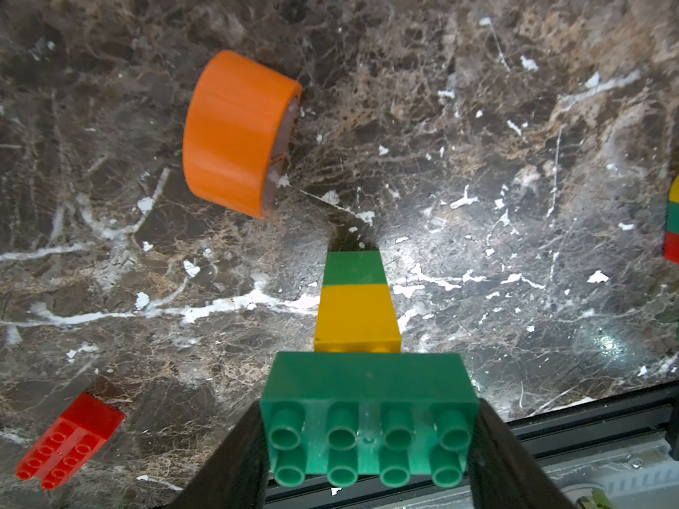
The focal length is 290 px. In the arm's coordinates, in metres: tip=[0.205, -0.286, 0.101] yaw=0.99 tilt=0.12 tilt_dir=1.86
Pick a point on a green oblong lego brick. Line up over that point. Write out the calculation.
Green oblong lego brick: pixel (370, 396)
Going straight down, the gripper lands at: (366, 416)
Error right in the picture ≈ 0.000 m
Error up in the picture ≈ 0.018 m
Picture right, in the arm's axes = (cos(yaw), sin(yaw)) = (cos(0.99), sin(0.99)) = (0.549, 0.836)
Picture up, in the arm's axes = (-sin(yaw), cos(yaw)) = (-0.836, 0.549)
Move = error right × picture right + error up × picture up = 0.000 × (0.549, 0.836) + 0.018 × (-0.836, 0.549) = (-0.015, 0.010) m
Target = tip + move = (0.205, -0.286) + (-0.015, 0.010) = (0.190, -0.276) m
Length of the move = √((-0.015)² + 0.010²) = 0.018 m
Lined up to begin with (within 0.02 m)? 0.018 < 0.02, so yes
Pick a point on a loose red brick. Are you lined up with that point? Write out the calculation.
Loose red brick: pixel (70, 440)
Going straight down, the gripper lands at: (366, 416)
Error right in the picture ≈ -0.191 m
Error up in the picture ≈ -0.094 m
Picture right, in the arm's axes = (cos(yaw), sin(yaw)) = (cos(0.99), sin(0.99)) = (0.549, 0.836)
Picture up, in the arm's axes = (-sin(yaw), cos(yaw)) = (-0.836, 0.549)
Move = error right × picture right + error up × picture up = -0.191 × (0.549, 0.836) + (-0.094) × (-0.836, 0.549) = (-0.026, -0.211) m
Target = tip + move = (0.205, -0.286) + (-0.026, -0.211) = (0.179, -0.497) m
Length of the move = √((-0.026)² + (-0.211)²) = 0.213 m
Lined up (within 0.02 m)? 0.213 ≥ 0.02, so no
